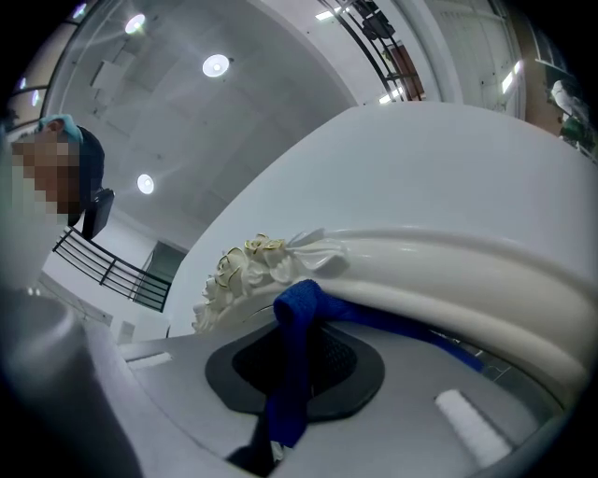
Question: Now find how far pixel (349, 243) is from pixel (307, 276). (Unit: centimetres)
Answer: 3.4 centimetres

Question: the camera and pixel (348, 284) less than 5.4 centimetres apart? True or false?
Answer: false

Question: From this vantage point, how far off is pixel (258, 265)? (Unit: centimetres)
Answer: 12.0 centimetres

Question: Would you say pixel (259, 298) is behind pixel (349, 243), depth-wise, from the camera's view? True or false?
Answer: true

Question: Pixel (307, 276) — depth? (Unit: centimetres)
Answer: 8.9 centimetres

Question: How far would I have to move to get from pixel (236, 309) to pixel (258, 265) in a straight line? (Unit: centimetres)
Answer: 7.6 centimetres

